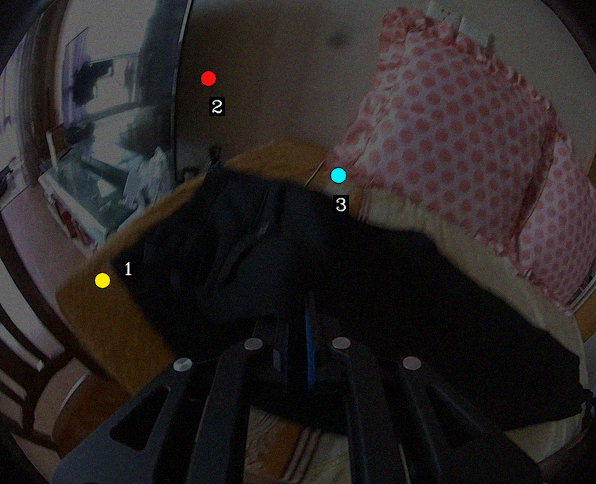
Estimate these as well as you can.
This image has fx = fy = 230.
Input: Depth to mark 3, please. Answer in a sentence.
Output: Mark 3 lies at roughly 42.6 cm from the camera.
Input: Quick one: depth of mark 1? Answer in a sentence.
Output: The depth at mark 1 is 16.1 cm.
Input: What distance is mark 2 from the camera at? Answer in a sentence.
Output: Mark 2 appears at a camera distance of 54.7 cm.
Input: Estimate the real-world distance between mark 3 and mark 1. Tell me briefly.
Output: Straight-line distance, mark 3 to mark 1: 41.4 cm.
